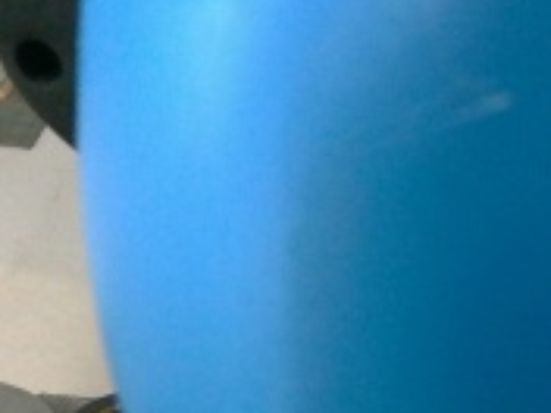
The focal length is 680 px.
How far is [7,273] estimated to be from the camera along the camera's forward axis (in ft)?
4.05

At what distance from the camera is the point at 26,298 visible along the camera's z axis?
119.7cm

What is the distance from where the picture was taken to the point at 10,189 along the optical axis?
1352 millimetres

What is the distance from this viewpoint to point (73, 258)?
123.4 cm

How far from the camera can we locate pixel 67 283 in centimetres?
120.6

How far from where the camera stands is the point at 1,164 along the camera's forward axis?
54.80 inches

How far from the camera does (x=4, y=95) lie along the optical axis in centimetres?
150.2

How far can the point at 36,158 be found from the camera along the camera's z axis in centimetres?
139.2
